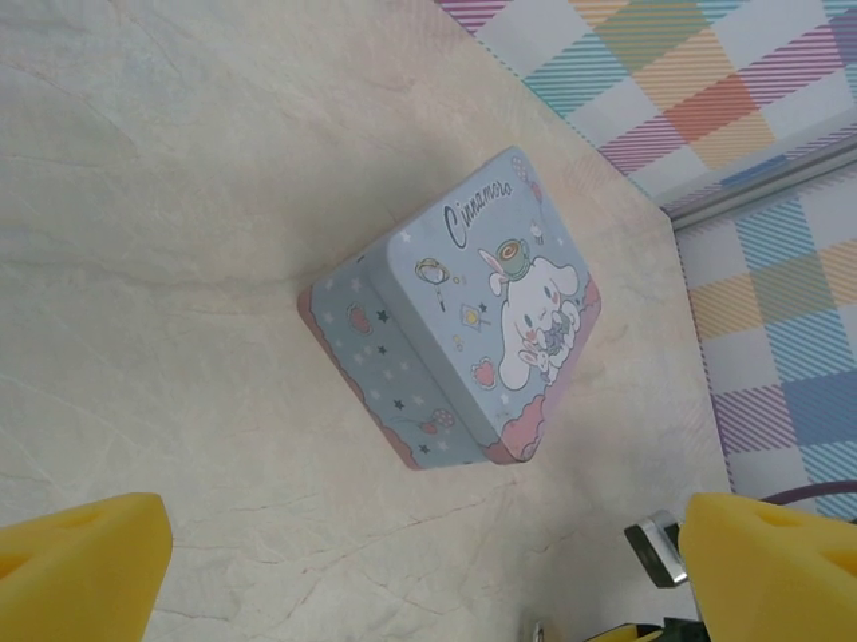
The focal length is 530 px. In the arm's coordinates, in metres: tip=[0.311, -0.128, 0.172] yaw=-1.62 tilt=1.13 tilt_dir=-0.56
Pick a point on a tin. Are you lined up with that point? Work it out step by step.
Tin: at (469, 321)
Where the gripper would land if lowered vertically: (118, 553)
Gap right in the image ≈ 0.109 m
Gap up in the image ≈ 0.103 m
Image right, in the arm's axes = (cos(yaw), sin(yaw)) = (cos(-1.62), sin(-1.62)) = (-0.049, -0.999)
Image up, in the arm's axes = (-sin(yaw), cos(yaw)) = (0.999, -0.049)
Move = gap right · image right + gap up · image up = 0.109 · (-0.049, -0.999) + 0.103 · (0.999, -0.049) = (0.098, -0.114) m
New position = tip + move = (0.311, -0.128) + (0.098, -0.114) = (0.409, -0.242) m
Length of the move = √(0.098² + (-0.114)²) = 0.150 m
Lined up (within 0.02 m)? 0.150 ≥ 0.02, so no
